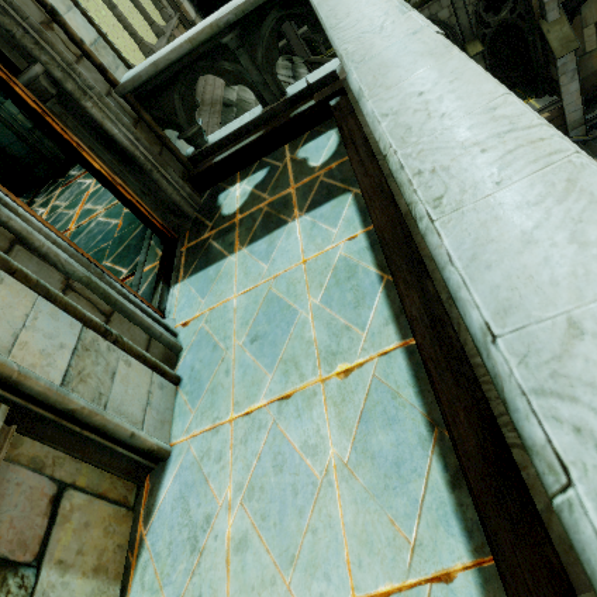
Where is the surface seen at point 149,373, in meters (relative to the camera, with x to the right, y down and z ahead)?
(-0.94, 0.47, 3.01)

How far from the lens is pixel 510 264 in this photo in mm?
806

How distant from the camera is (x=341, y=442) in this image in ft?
7.44

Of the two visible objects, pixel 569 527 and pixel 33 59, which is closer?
pixel 569 527

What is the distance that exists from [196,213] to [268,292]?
72.8 inches

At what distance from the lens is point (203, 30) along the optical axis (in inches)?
153

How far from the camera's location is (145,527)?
8.61 feet

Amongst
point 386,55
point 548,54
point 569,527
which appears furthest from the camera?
point 548,54

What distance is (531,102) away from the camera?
18.7 meters

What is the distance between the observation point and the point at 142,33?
6400mm

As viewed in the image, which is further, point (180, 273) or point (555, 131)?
point (180, 273)

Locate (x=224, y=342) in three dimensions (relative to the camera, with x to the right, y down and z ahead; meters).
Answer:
(-0.50, 0.29, 3.20)

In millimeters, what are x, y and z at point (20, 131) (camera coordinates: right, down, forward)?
(-5280, -3223, 8677)

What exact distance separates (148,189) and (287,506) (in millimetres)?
3293

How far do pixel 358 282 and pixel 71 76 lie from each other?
2.97m

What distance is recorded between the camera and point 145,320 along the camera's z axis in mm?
3171

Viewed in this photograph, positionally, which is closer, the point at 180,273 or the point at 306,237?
the point at 306,237

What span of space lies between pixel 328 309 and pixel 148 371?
1226 millimetres

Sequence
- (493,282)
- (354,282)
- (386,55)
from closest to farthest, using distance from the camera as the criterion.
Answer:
(493,282), (386,55), (354,282)

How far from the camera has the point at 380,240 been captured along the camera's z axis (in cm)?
266

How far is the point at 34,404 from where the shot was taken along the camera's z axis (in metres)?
2.32

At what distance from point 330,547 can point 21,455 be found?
4.86 ft

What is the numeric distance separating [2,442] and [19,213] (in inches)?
50.8
